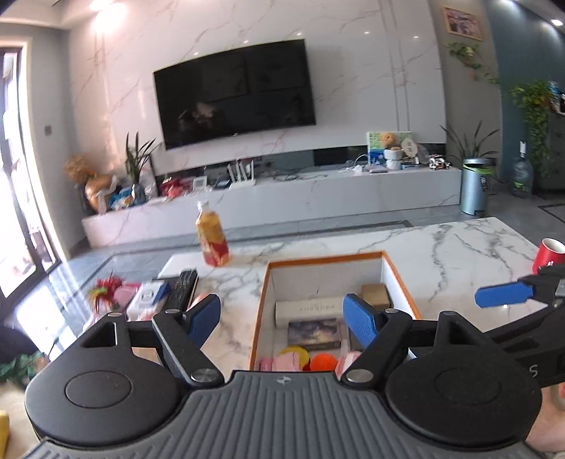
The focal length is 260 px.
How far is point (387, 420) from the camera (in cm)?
4.3
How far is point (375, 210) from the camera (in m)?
1.896
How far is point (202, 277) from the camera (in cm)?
66.4
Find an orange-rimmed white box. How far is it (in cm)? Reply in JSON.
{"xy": [328, 276], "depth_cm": 46.5}
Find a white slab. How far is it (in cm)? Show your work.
Position in the image: (336, 193)
Edge pixels: (269, 178), (274, 223)
Size in the image = √((274 - 269)² + (223 - 178)²) = 45 px
Actual size ≈ 33.4 cm
Depth = focal length · actual size / size in the image = 260 · 33.4 / 45 = 193.0 cm
